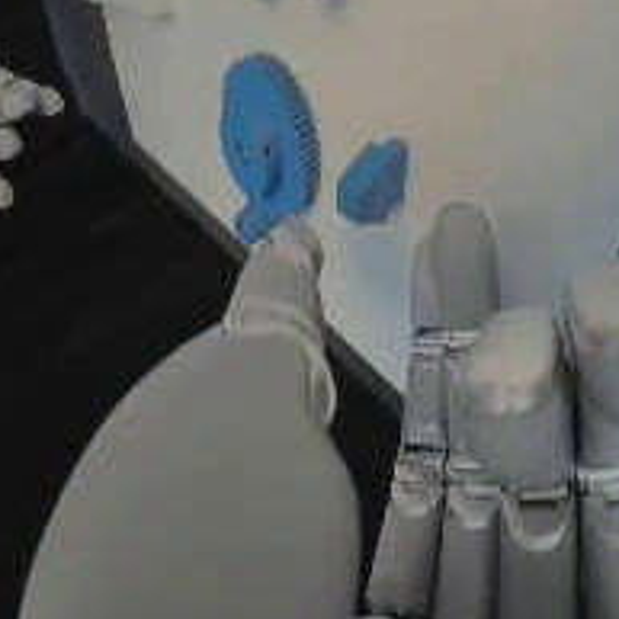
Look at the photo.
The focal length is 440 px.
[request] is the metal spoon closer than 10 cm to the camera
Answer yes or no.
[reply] There isn't a metal spoon in this view.
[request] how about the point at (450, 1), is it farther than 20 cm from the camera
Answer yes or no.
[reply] no
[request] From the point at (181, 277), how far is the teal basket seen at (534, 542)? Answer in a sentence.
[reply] I can't see the teal basket here.
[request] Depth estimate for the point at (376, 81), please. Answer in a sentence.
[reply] The depth at the point at (376, 81) is 13.6 cm.
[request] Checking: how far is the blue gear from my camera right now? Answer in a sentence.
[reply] The distance between the lens and the blue gear is 17.8 cm.
